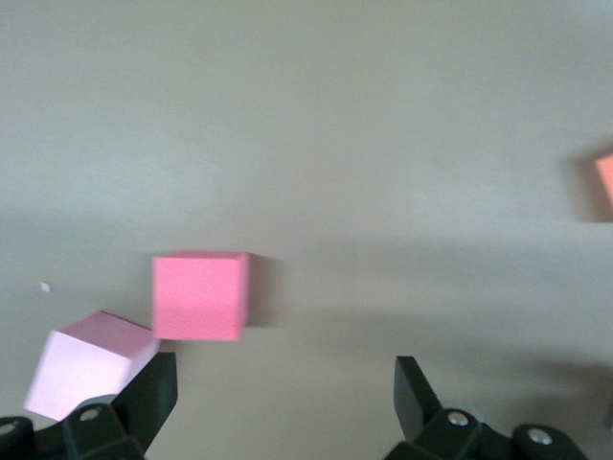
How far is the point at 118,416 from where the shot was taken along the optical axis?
0.11 m

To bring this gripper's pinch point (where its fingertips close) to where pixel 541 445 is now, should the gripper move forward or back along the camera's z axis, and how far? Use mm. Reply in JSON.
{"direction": "back", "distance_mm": 72}

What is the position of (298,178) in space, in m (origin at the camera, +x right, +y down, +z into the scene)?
(-0.010, -0.049, 0.328)

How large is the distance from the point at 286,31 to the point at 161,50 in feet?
0.36

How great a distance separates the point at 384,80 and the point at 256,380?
29.2 centimetres

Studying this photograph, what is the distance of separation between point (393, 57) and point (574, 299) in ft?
0.91

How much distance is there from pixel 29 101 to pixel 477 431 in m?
0.40

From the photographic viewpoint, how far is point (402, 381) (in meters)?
0.14

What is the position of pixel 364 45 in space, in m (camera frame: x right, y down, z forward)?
(0.048, -0.166, 0.325)

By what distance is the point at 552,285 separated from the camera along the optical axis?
341 millimetres

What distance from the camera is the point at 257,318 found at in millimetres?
332

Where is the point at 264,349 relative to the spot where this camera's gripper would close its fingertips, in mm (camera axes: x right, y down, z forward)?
(-30, 41, 169)

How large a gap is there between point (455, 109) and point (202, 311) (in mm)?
275

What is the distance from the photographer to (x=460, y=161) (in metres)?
0.33

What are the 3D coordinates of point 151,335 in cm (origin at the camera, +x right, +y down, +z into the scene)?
(-13.7, 8.8, 32.0)

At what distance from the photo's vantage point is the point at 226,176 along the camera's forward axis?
325mm

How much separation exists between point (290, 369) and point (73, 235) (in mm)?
225

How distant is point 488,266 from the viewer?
33.8 cm

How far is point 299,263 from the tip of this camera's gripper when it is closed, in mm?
171

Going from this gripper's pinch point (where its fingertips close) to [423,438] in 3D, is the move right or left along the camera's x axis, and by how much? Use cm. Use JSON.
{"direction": "right", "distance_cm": 4.0}

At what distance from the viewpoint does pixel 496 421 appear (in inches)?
13.56

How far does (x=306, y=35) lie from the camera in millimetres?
323
